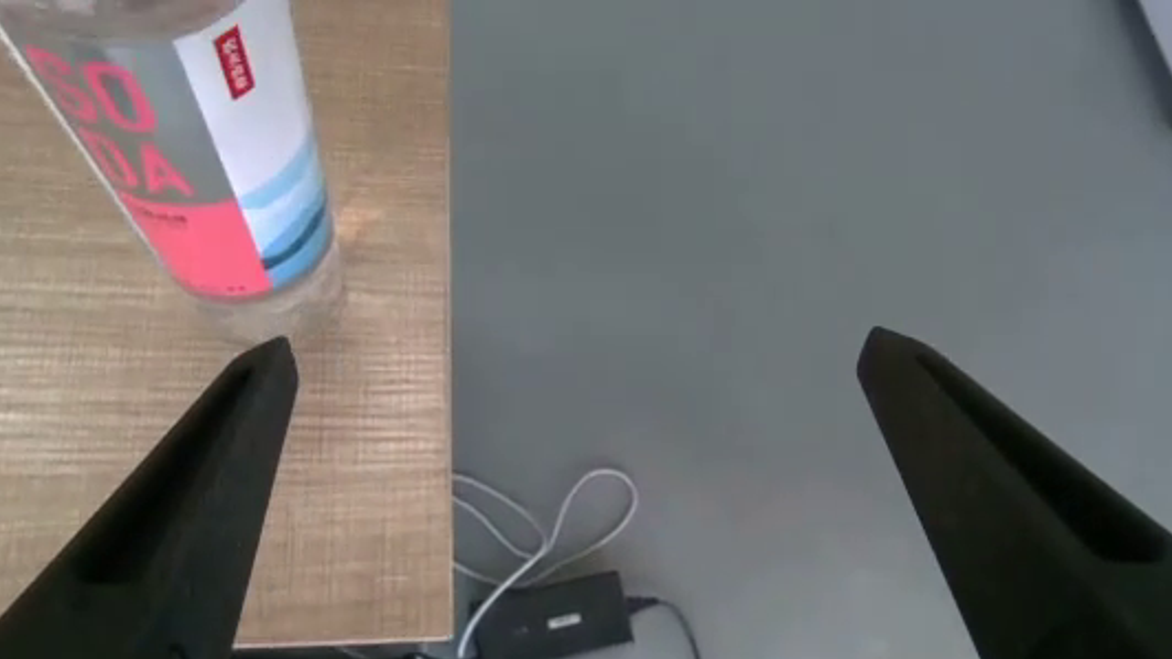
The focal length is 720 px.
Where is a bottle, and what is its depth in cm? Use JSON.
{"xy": [164, 78], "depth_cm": 13.9}
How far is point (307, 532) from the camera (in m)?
0.25
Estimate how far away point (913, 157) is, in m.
1.29
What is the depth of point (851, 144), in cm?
127.8
